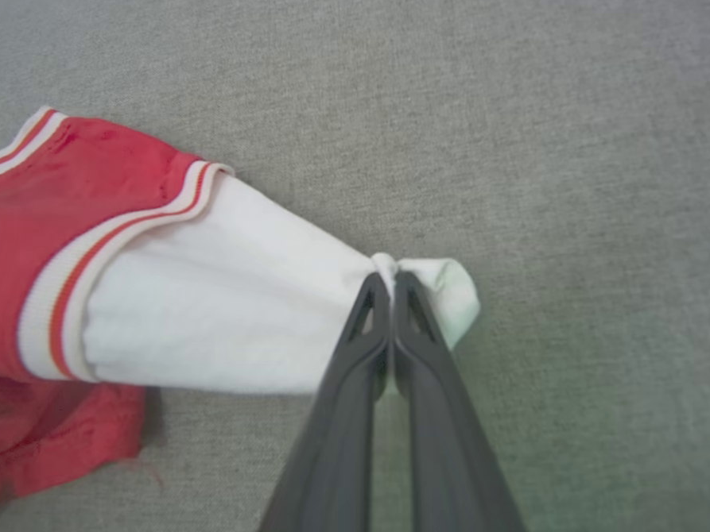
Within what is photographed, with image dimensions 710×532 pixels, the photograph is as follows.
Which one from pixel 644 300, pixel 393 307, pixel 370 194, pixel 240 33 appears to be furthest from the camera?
pixel 240 33

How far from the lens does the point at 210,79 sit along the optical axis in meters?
0.17

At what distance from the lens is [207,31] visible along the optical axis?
0.611ft

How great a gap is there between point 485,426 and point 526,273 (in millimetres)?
48

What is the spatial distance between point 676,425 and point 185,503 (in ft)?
0.49

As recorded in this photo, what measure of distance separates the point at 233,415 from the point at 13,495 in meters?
0.09

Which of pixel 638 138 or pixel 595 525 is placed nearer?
pixel 595 525

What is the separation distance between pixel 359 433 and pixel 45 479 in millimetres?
143

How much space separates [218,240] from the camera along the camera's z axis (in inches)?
5.26

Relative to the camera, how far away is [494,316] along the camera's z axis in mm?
117

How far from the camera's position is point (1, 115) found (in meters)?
0.21

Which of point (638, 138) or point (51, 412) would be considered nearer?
point (638, 138)

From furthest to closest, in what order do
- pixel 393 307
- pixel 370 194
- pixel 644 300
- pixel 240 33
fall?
1. pixel 240 33
2. pixel 370 194
3. pixel 644 300
4. pixel 393 307

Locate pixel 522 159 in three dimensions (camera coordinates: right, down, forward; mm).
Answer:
(57, -37, 127)

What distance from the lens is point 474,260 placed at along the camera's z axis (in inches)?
4.84

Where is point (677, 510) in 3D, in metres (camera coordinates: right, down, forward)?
(0.086, 0.066, 0.094)

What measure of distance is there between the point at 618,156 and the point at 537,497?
109mm

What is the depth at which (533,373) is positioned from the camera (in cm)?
11.1

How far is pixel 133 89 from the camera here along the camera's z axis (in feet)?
0.61

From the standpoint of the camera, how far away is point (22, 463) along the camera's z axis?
5.50 inches

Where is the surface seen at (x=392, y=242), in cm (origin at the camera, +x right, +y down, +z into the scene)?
(1.3, -0.8, 13.1)

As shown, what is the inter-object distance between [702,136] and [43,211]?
0.23 m

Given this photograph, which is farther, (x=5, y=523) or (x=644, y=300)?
(x=5, y=523)
